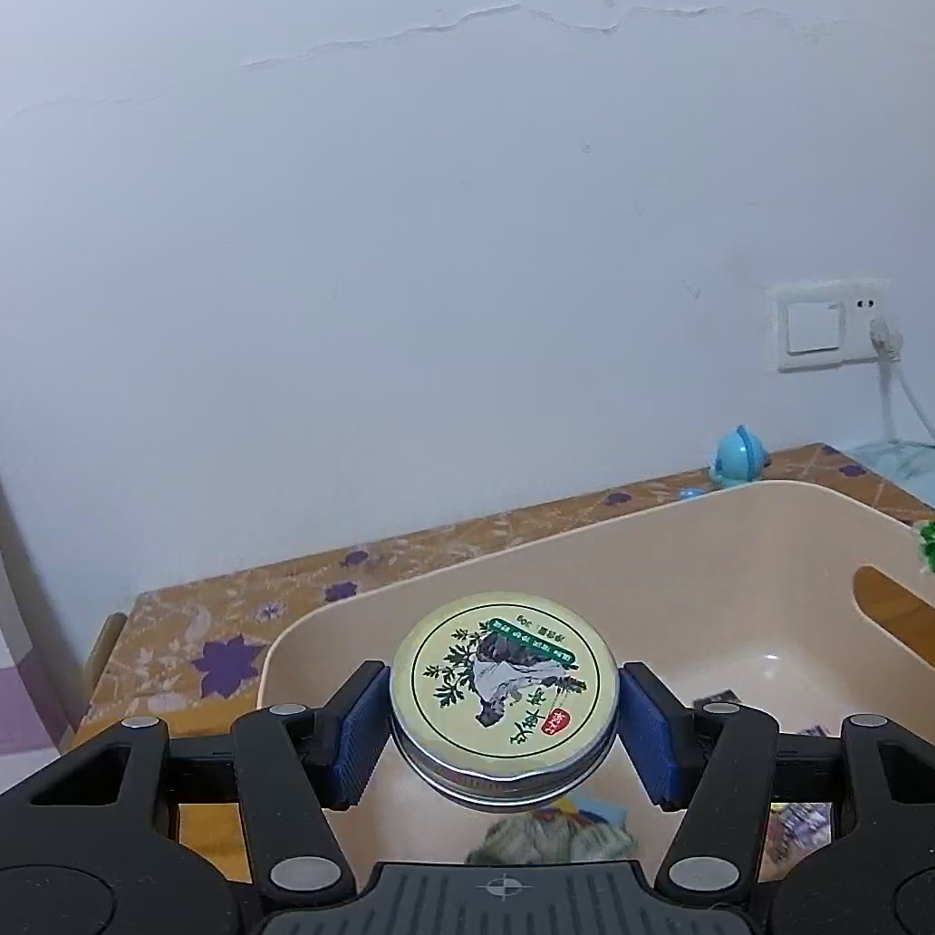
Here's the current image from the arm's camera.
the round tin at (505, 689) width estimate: 0.044 metres
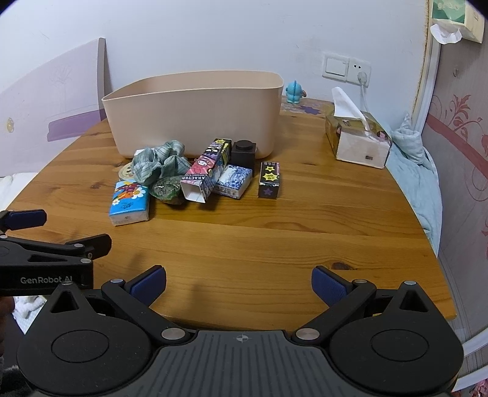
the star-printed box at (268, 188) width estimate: 0.024 metres
